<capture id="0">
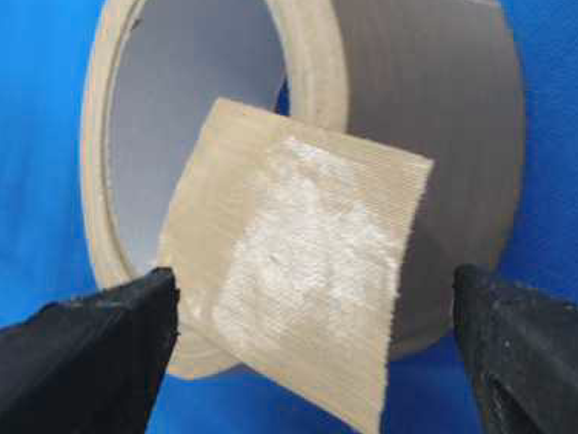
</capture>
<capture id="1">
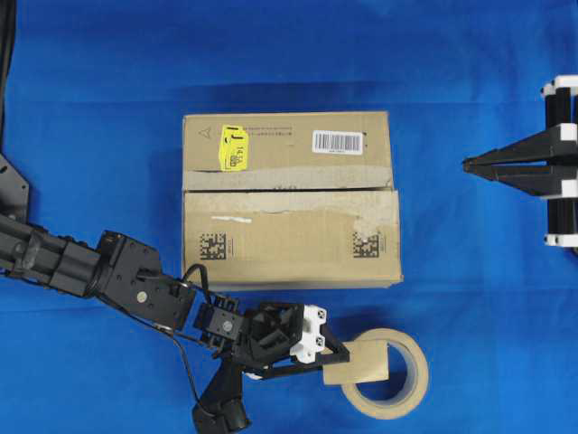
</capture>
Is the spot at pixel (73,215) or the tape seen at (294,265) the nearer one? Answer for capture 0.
the tape seen at (294,265)
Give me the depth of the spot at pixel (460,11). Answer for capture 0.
about 0.19 m
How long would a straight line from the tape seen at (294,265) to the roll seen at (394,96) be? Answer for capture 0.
about 0.03 m
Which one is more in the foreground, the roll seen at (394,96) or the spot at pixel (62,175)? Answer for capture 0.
the roll seen at (394,96)
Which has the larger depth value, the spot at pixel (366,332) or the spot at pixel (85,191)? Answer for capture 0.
the spot at pixel (85,191)
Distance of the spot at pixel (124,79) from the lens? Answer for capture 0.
about 0.24 m
